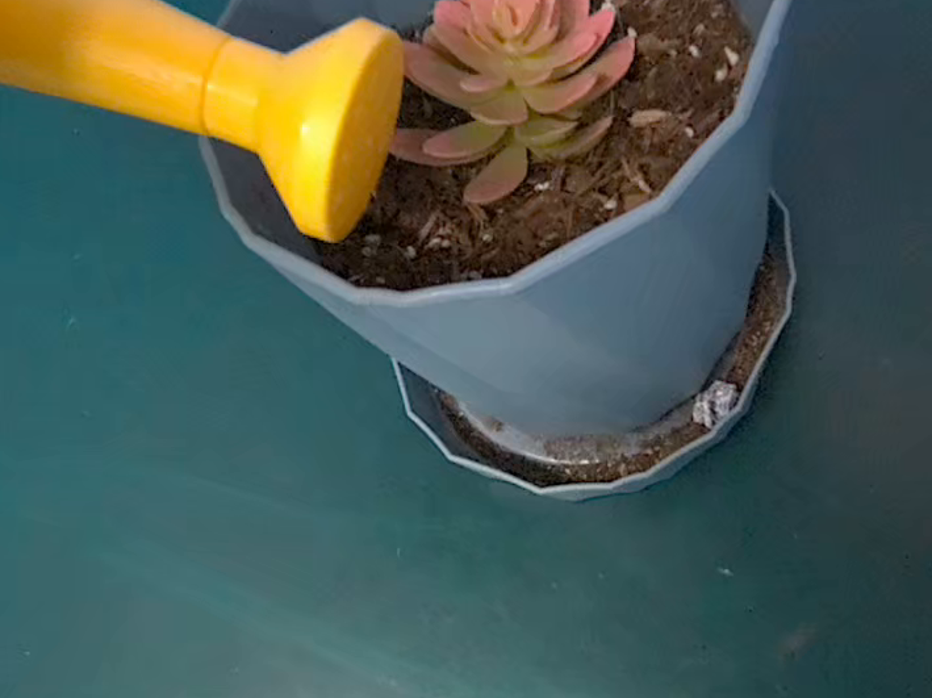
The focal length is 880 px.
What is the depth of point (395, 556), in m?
0.29
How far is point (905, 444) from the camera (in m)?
0.26
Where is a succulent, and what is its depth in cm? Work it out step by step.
Position in the image: (510, 57)
Opposite edges: (426, 31), (597, 141)
Size in the image = √((597 - 426)² + (141 - 31)²) = 203 px
Physical size ≈ 5.3 cm
Depth = focal length · physical size / size in the image = 880 · 5.3 / 203 = 23.0 cm
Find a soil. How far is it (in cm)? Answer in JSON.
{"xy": [422, 238], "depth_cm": 23.2}
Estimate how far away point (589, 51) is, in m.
0.22
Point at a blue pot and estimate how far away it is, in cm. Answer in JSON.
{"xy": [563, 347], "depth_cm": 20.1}
